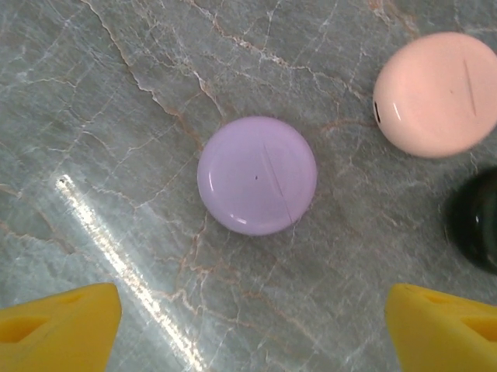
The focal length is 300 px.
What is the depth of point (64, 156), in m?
0.140
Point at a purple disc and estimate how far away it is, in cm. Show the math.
Location: (258, 172)
Endpoints: (197, 176), (316, 176)
Apparent span = 316 - 197 = 119 px
Real span: about 4.8 cm
Distance from the camera = focal length * real span / apparent span = 300 * 4.8 / 119 = 12.1 cm
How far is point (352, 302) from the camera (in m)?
0.143
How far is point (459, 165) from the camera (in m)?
0.138
